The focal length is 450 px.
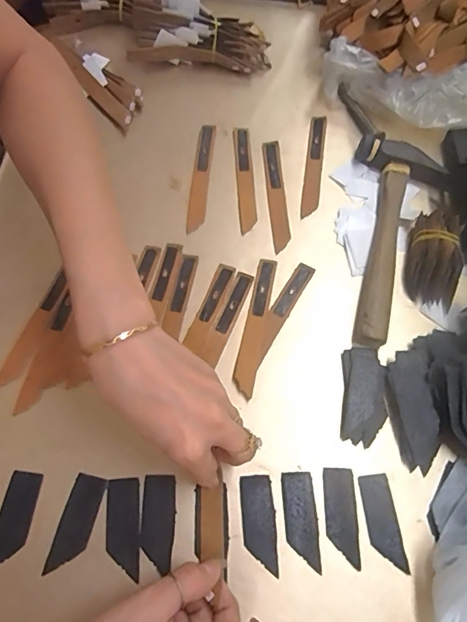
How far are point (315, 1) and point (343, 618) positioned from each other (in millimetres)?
621

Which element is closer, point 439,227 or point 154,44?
point 439,227

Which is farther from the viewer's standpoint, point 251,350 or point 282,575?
point 251,350

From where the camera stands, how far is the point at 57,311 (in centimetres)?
37.7

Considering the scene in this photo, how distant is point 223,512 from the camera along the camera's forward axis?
1.070 ft

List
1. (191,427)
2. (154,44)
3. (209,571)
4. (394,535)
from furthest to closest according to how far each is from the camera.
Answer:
(154,44), (394,535), (209,571), (191,427)

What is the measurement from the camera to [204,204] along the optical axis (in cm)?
43.2

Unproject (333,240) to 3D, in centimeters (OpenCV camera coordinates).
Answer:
(9.5, -6.7, 42.8)

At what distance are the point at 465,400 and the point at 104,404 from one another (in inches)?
10.86

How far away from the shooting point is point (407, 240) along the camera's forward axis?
42.9cm

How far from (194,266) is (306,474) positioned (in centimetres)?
19.6

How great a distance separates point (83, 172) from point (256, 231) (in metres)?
0.173

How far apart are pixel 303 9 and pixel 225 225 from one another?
1.054 feet

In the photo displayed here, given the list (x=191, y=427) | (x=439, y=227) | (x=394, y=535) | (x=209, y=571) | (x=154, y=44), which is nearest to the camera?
(x=191, y=427)

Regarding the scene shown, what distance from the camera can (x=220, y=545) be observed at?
1.040ft

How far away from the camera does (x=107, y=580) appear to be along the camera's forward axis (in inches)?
11.93

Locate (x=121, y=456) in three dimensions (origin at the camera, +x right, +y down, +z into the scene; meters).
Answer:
(-0.083, 0.108, 0.336)

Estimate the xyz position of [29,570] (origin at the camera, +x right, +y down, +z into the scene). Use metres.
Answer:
(-0.137, 0.175, 0.304)

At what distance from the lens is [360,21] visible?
48.0cm

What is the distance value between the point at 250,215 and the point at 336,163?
11.0 centimetres

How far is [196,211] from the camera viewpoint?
0.429 metres

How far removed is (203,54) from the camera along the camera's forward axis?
0.487 m

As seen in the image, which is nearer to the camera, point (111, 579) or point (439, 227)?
point (111, 579)
